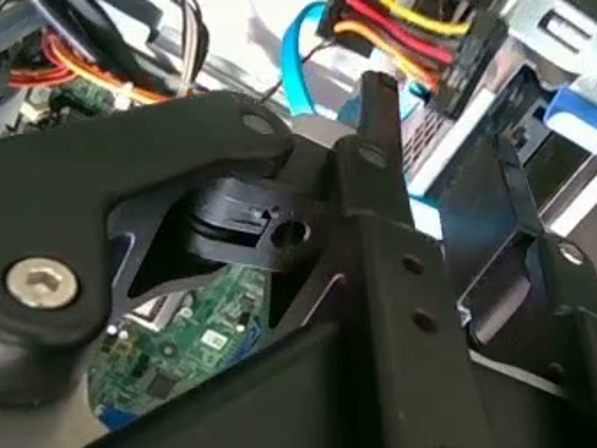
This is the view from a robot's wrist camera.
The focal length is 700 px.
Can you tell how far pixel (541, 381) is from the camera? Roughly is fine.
4 in
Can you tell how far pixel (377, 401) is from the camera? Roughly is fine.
3 in
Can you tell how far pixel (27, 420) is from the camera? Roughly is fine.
3 in
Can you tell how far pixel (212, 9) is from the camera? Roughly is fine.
13 in
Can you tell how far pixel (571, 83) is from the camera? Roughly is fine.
6 in
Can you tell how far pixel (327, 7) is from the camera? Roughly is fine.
7 in
